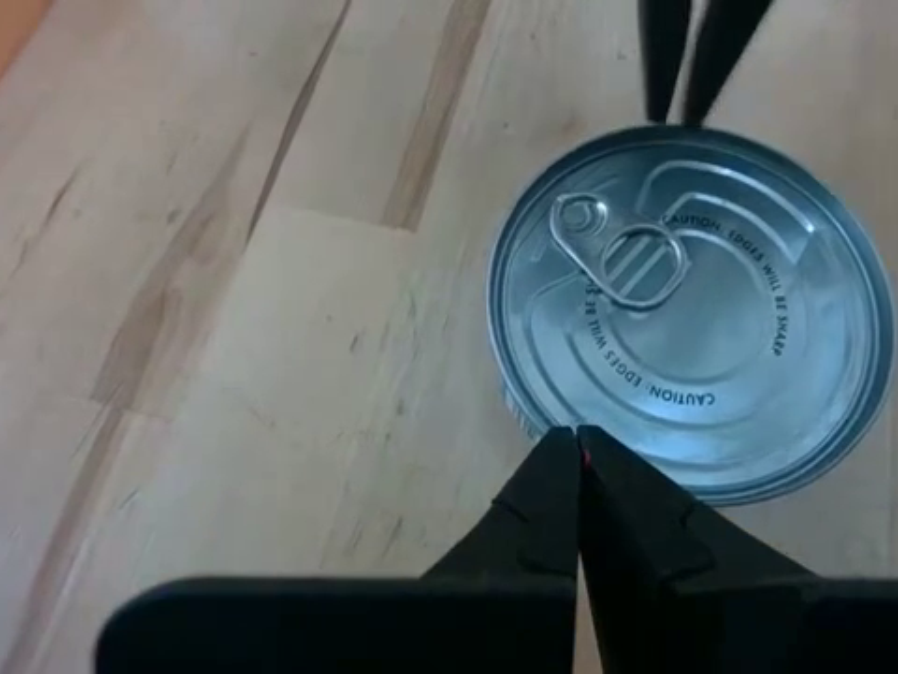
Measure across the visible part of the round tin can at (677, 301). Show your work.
Real size ≈ 8.5 cm
Edge pixels: (502, 234), (887, 382)
Size in the image = √((887 - 502)² + (382 - 234)²) = 412 px
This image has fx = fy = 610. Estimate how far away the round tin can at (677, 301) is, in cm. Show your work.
Distance from the camera = focal length × real size / size in the image = 610 × 8.5 / 412 = 12.6 cm
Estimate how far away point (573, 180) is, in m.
0.13
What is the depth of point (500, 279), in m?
0.13
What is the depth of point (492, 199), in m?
0.17
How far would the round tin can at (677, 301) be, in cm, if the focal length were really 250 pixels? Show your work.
Distance from the camera = focal length × real size / size in the image = 250 × 8.5 / 412 = 5.2 cm
